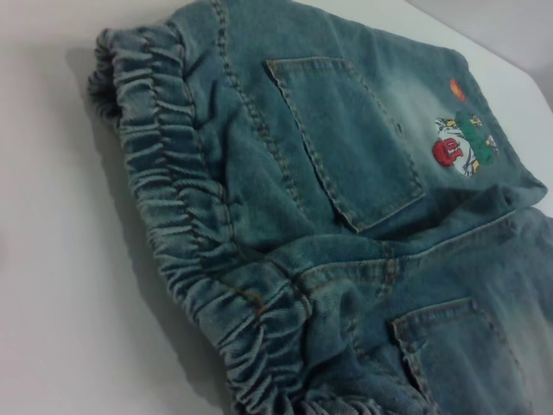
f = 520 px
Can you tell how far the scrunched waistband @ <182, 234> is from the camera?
21.9 cm from the camera.
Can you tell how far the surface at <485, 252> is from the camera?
43.9 cm from the camera.
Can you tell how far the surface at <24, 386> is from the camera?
17.4 cm from the camera.
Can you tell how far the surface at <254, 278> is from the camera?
22.2 cm from the camera.
